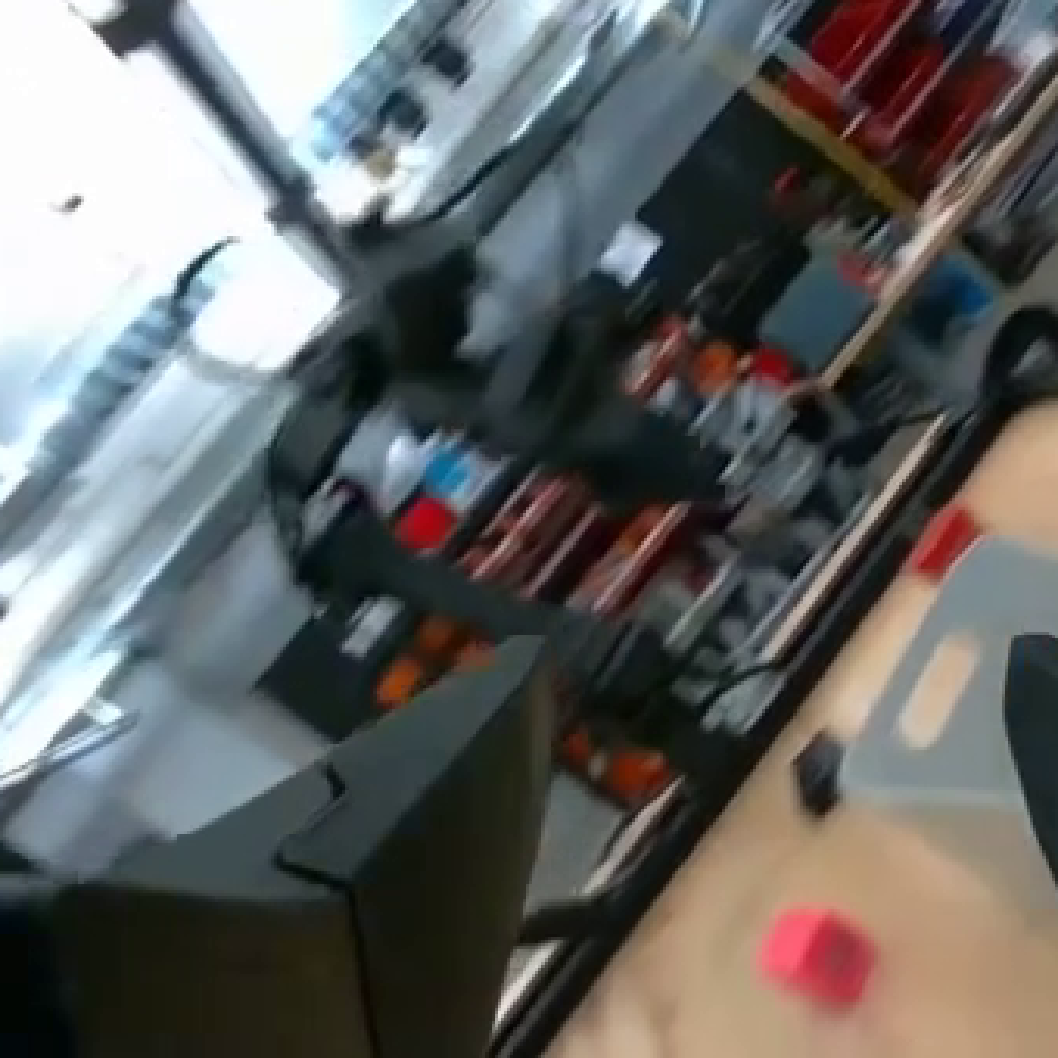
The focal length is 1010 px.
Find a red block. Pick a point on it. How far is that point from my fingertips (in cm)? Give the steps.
Where the fingertips would meet: at (777, 678), depth ≈ 10.9 cm
Red block: at (816, 953), depth ≈ 44.9 cm
Ahead = object depth - fingertip depth = 44.9 - 10.9 = 34.0 cm
Right of the fingertips ≈ 5.1 cm
Down from the fingertips ≈ 18.1 cm
Distance = √(ahead² + right² + down²) = √(34.0² + 5.1² + 18.1²) = 38.9 cm
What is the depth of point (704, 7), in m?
4.418
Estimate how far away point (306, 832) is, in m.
0.063
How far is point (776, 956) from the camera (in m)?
0.462
